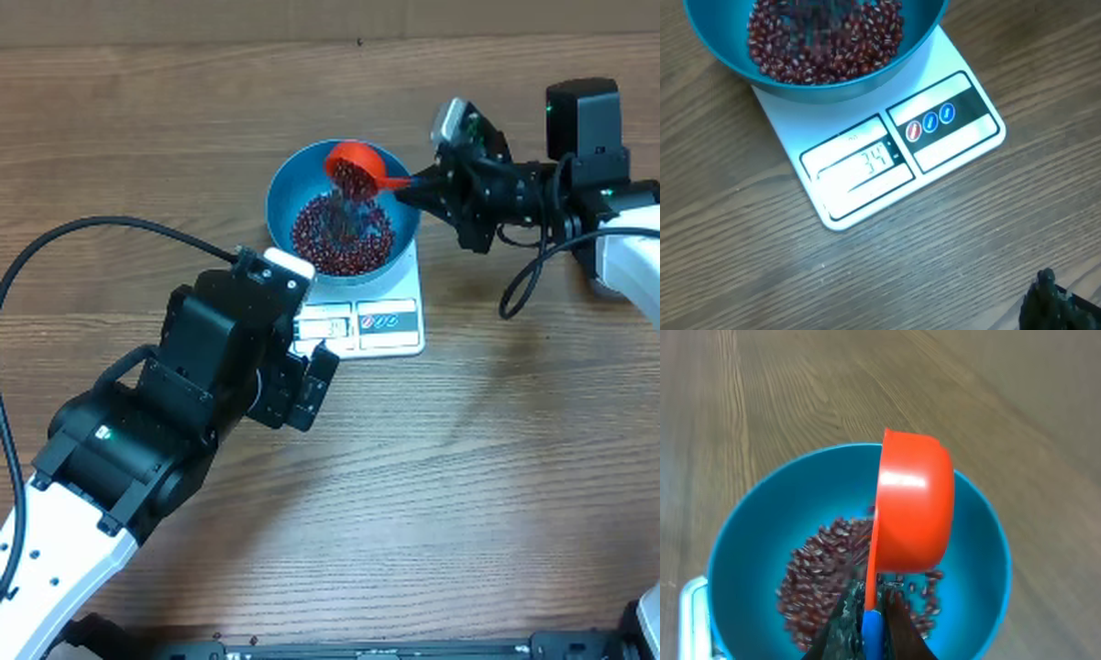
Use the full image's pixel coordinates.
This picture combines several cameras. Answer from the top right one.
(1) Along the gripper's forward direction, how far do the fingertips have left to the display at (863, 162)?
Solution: 19.7 cm forward.
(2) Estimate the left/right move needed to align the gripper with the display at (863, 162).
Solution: Roughly 2.3 cm to the right for the display at (863, 162).
